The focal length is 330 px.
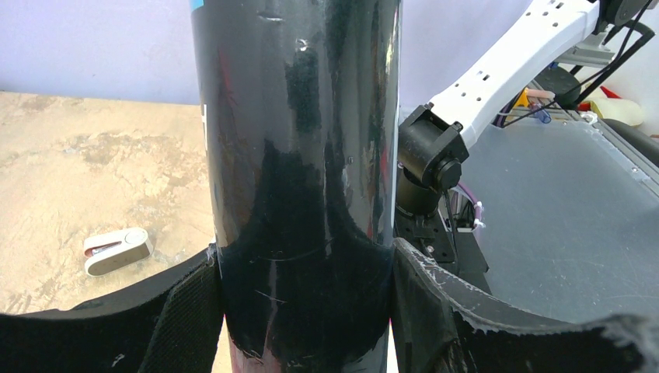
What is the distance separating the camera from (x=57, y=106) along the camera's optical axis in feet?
1.876

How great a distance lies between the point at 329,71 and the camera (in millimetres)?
82

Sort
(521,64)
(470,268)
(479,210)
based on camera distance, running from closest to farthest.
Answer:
(521,64), (470,268), (479,210)

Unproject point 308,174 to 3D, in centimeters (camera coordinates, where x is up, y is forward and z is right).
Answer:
(0.4, 8.9, -0.7)

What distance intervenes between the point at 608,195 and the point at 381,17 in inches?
26.93

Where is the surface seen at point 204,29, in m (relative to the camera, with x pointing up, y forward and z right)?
(0.042, 0.086, -0.034)

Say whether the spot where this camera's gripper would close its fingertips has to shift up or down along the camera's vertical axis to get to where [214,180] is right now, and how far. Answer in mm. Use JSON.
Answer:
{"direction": "up", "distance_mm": 28}

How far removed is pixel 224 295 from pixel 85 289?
0.331 m

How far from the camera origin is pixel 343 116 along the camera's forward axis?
87mm

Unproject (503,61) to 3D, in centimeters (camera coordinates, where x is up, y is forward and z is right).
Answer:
(14.5, 37.4, 19.1)

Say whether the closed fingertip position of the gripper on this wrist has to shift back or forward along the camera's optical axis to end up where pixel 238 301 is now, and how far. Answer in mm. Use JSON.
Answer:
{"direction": "back", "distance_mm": 40}

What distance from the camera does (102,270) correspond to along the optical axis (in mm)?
355

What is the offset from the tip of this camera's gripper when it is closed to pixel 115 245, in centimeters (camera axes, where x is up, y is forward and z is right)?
(-3.6, 21.2, -23.1)

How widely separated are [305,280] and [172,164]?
1.558 feet

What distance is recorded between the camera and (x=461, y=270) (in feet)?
1.377

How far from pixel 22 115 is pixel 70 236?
304 mm

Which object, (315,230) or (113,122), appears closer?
(315,230)

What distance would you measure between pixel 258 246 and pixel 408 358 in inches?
2.56

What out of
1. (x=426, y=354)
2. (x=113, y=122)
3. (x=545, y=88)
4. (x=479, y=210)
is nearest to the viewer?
(x=426, y=354)

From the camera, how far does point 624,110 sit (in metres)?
2.190

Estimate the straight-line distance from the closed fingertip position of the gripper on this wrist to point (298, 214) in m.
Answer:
0.059

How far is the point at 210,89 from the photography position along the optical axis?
0.299 feet

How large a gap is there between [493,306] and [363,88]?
0.064 m

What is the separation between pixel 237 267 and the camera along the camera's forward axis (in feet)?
0.339

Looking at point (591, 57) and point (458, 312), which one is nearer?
point (458, 312)

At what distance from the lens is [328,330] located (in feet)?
0.344

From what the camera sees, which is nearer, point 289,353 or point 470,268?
point 289,353
